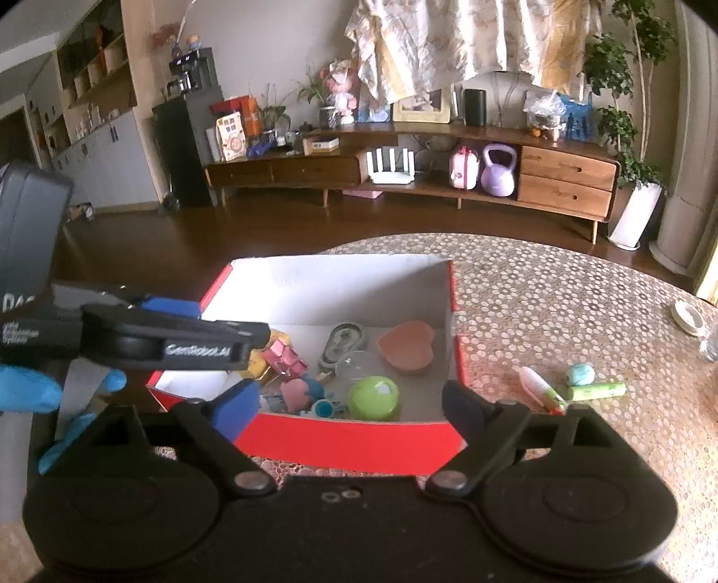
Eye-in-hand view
depth at the spot at pixel 508,226 (feet):
5.3
the spot at pixel 391,300 distance from lens (feet):
1.4
camera depth of the spot at pixel 486,225 (feet):
5.4
